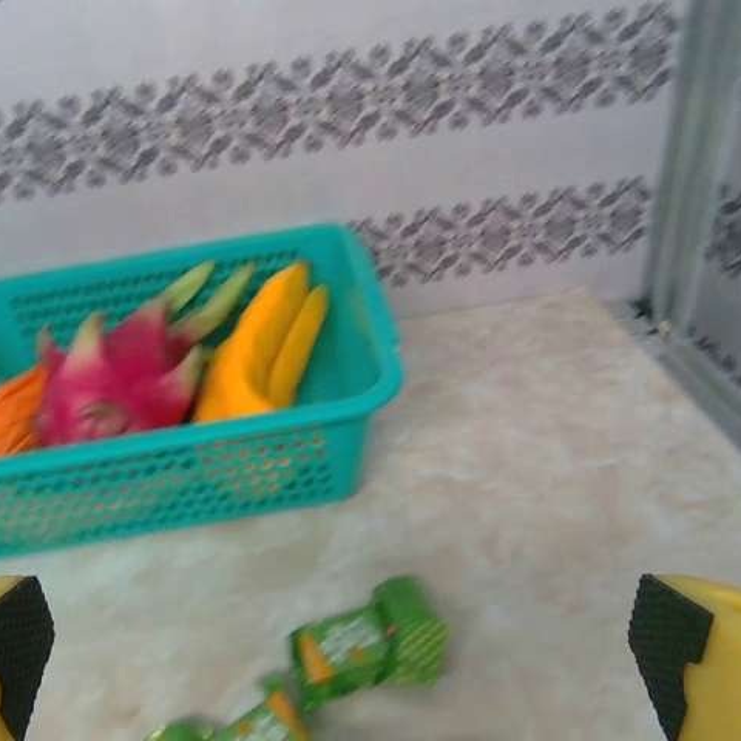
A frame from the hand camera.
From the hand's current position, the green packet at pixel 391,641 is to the right.
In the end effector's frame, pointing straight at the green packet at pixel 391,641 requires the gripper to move down.
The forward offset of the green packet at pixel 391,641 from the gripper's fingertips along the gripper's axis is 14.2 cm.
